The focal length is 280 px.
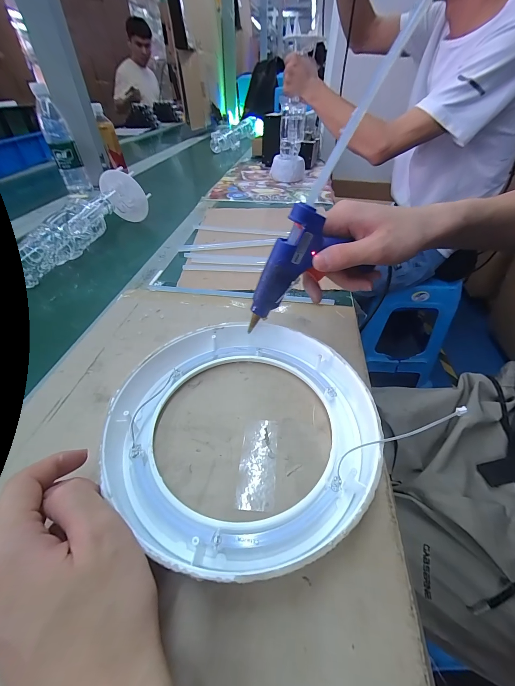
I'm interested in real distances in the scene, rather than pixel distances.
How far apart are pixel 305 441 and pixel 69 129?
0.942 m

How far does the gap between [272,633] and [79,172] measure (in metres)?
1.009

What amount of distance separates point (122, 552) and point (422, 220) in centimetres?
32.4

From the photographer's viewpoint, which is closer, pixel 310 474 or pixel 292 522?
pixel 292 522

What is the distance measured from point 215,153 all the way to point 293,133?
27.32 inches

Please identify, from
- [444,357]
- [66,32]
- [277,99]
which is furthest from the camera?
[277,99]

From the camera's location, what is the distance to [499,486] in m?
0.311

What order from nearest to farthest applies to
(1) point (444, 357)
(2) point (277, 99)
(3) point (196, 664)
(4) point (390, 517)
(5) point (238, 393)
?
(3) point (196, 664)
(4) point (390, 517)
(5) point (238, 393)
(1) point (444, 357)
(2) point (277, 99)

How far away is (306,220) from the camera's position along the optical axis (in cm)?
23.4

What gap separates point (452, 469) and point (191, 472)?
287 millimetres

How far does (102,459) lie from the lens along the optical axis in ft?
0.646

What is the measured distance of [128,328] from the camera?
34.9 centimetres

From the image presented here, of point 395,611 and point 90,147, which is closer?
point 395,611

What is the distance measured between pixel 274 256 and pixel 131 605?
0.805 ft

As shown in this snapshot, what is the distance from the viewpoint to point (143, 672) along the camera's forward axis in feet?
0.384

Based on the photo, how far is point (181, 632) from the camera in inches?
6.22

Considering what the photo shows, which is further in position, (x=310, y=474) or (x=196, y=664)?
(x=310, y=474)

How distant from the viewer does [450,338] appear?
1363mm

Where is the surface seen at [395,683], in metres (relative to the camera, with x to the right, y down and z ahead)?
(0.073, 0.180, 0.147)

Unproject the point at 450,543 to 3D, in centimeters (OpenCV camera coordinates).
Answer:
(20.5, 21.3, 29.6)

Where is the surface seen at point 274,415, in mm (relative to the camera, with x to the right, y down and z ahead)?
(16, 68, 262)

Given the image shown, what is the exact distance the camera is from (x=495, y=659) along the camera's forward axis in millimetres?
277

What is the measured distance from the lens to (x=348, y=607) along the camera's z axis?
0.551 feet
